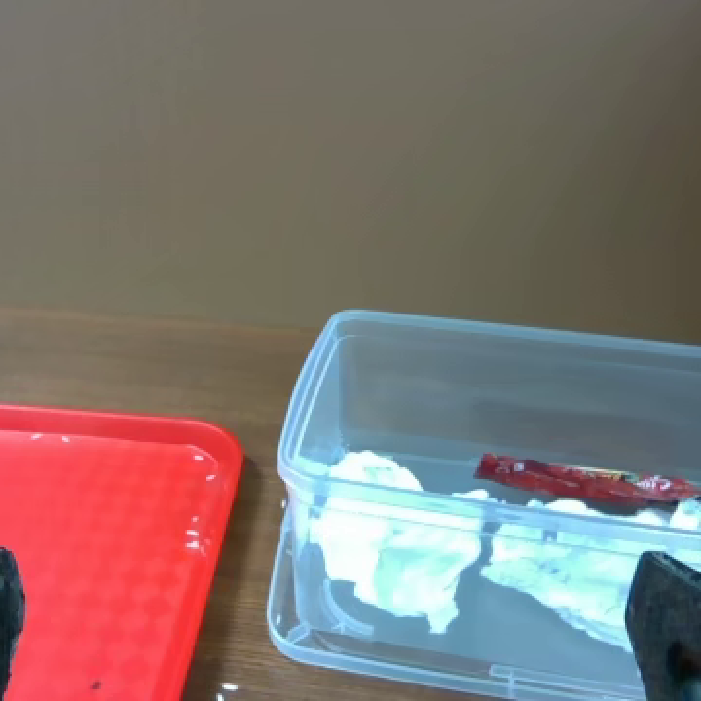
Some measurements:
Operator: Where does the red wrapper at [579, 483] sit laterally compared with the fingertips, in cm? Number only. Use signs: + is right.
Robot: +15.3
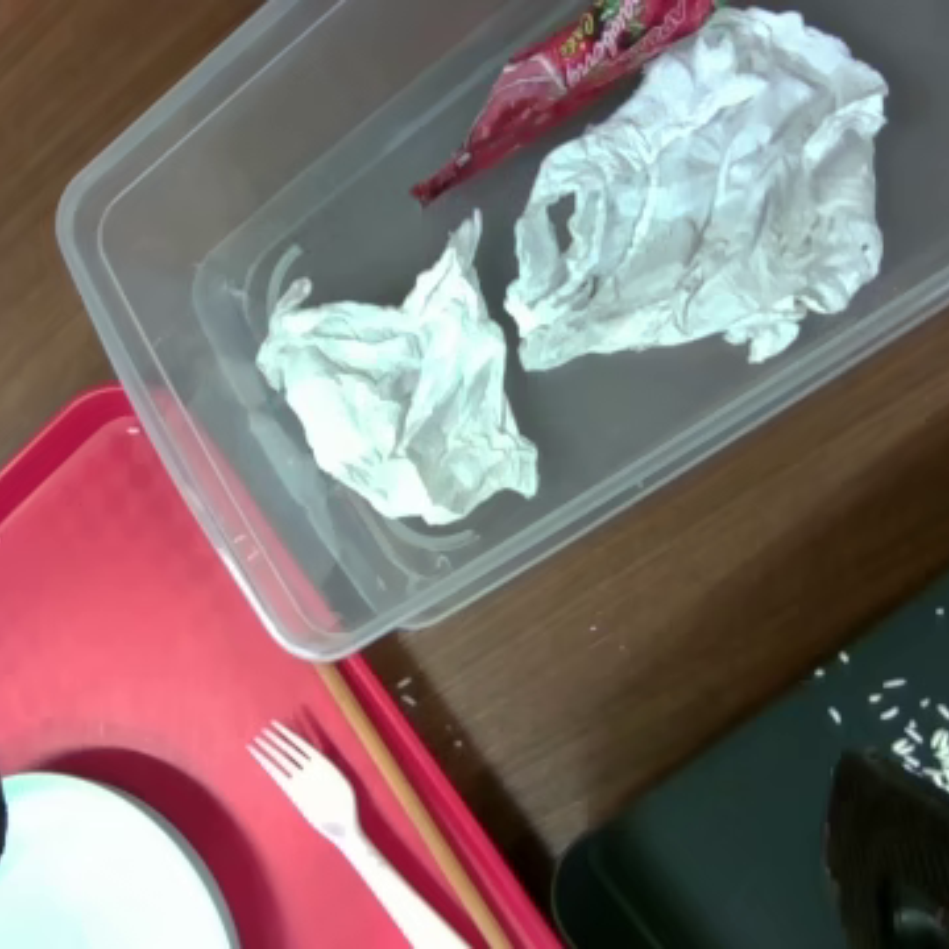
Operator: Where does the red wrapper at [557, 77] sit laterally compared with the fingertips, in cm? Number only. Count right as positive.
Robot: +5.2
